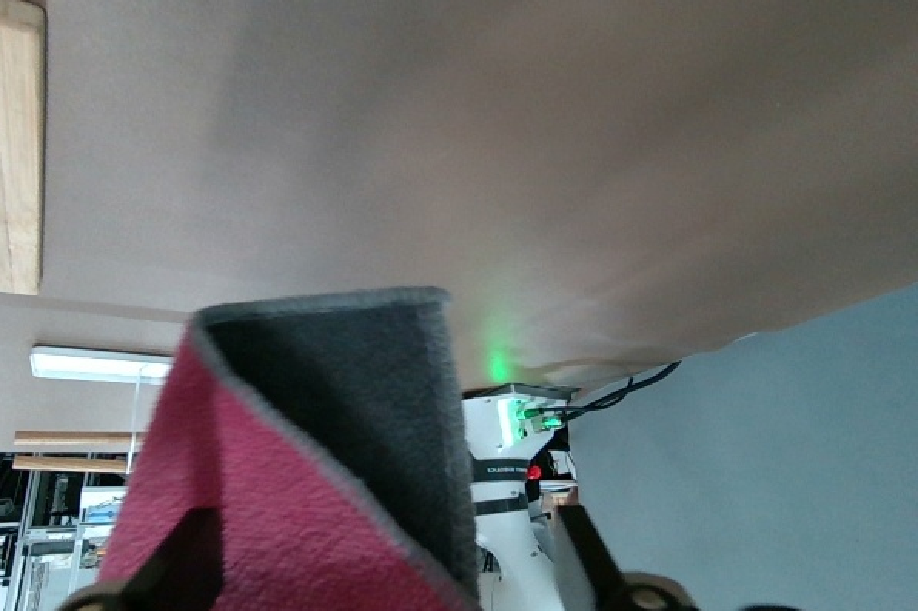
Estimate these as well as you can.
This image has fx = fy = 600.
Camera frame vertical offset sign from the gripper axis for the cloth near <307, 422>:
Up
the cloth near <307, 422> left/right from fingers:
Left 1.0 in
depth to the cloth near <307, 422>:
6.9 in
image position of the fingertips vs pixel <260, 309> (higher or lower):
Lower
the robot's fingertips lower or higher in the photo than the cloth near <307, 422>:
Lower
